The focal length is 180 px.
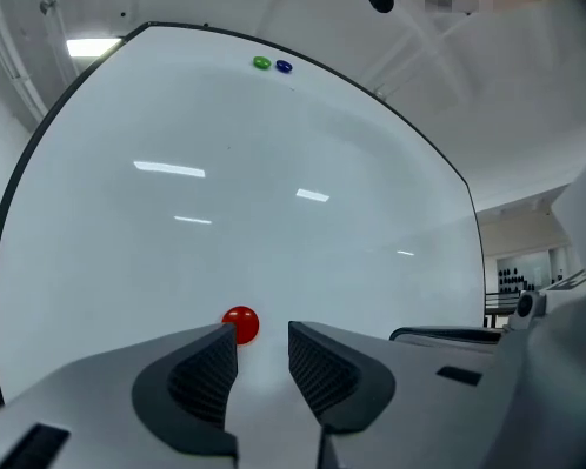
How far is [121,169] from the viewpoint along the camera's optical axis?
0.352 ft

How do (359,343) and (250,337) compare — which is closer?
(359,343)

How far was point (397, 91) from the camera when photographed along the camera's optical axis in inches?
72.11

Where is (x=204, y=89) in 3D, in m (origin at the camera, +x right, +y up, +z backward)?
(-0.100, 0.175, -0.160)

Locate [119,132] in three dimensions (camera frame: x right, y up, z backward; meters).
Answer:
(-0.164, 0.102, -0.109)

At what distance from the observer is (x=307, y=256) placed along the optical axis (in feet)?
0.556

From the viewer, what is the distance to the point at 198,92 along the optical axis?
15.6 cm

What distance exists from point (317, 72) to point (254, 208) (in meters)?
0.324

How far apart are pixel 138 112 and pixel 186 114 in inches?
2.11

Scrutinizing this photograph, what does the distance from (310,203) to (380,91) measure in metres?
2.729

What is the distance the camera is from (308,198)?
0.186 metres

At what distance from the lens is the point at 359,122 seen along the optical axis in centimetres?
27.7

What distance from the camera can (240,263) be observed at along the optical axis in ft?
0.459

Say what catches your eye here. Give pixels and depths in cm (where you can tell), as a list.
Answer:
- blue magnet (282, 68)
- red magnet (240, 323): 12.7 cm
- green magnet (260, 62)

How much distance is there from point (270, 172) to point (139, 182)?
0.122 metres

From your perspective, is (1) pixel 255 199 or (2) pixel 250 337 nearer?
(2) pixel 250 337

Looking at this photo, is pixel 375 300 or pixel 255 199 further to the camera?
pixel 375 300

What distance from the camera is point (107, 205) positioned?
0.098 m
